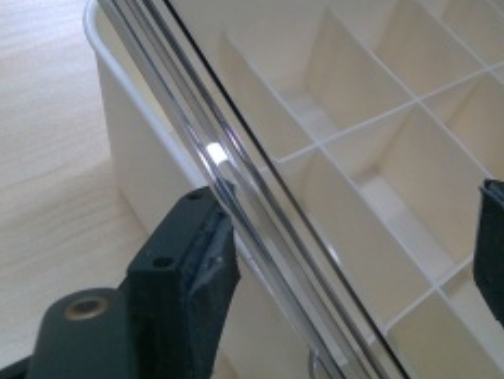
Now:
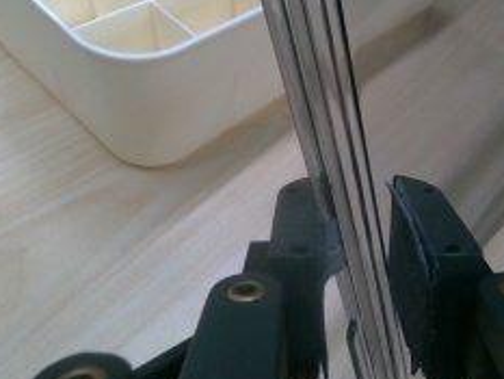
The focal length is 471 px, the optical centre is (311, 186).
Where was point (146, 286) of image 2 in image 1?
out of view
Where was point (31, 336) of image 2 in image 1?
out of view
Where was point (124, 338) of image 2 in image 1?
out of view
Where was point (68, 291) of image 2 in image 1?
out of view
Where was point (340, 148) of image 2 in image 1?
moved
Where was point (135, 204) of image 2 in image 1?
out of view
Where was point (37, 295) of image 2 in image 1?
out of view
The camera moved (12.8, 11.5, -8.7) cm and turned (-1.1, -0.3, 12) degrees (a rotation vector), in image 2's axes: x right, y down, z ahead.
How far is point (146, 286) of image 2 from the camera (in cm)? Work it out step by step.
Match in image 1: out of view, so can't triangulate
Estimated depth ≈ 20.3 cm
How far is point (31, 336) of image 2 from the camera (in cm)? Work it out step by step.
Match in image 1: out of view, so can't triangulate
Estimated depth ≈ 18.3 cm
